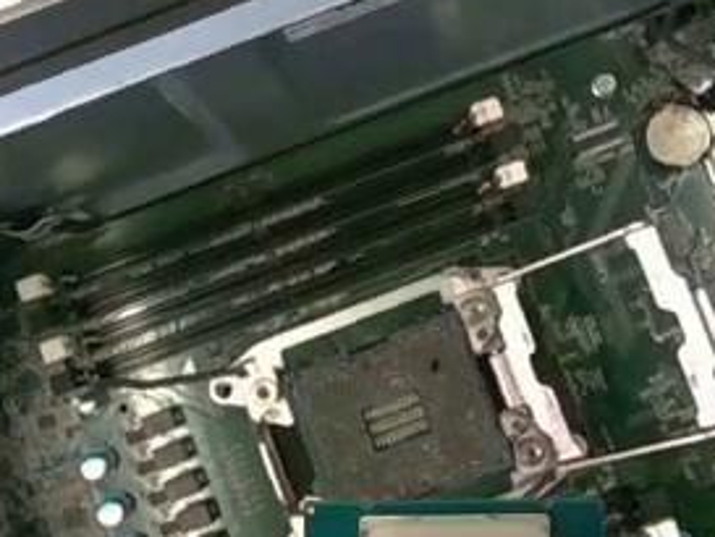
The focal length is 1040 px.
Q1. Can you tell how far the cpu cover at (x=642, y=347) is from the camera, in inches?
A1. 12.7 in

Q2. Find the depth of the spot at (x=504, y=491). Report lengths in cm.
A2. 32.0 cm

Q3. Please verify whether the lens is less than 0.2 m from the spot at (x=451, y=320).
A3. nope

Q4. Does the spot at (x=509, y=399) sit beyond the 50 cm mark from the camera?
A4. nope

